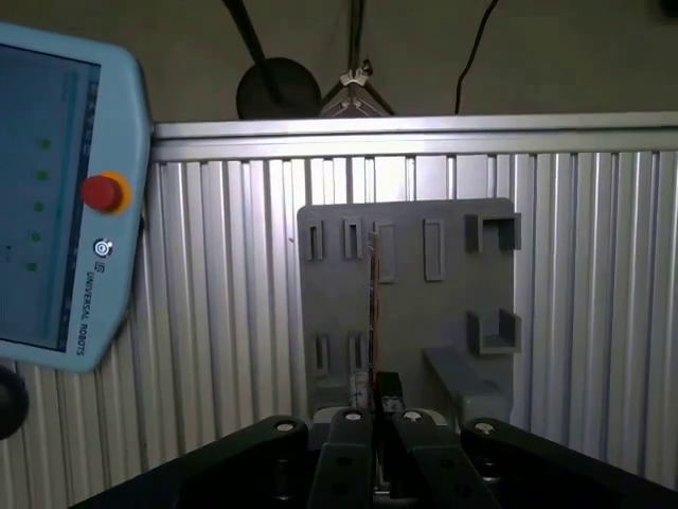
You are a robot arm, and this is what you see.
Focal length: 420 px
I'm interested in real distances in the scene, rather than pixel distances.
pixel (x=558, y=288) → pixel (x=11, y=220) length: 51.8 centimeters
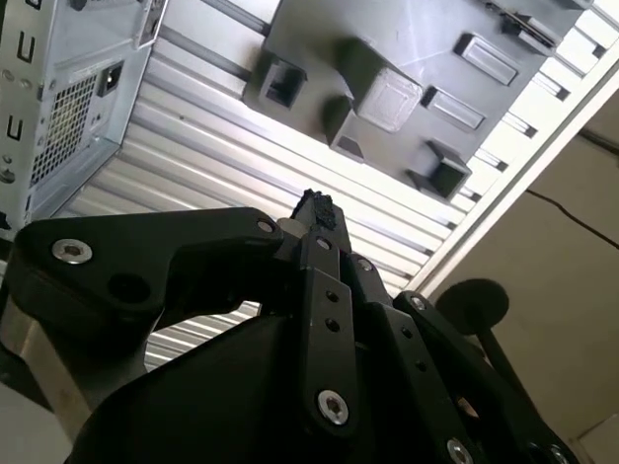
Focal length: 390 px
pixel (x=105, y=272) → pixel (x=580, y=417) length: 289.1 centimeters
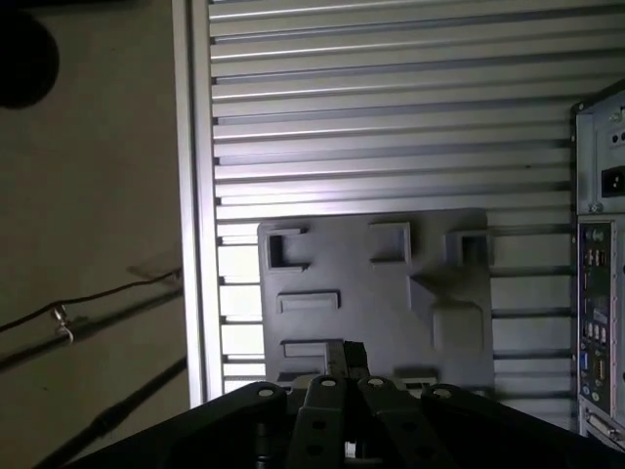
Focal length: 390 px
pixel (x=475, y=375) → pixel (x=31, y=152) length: 146.0 centimeters
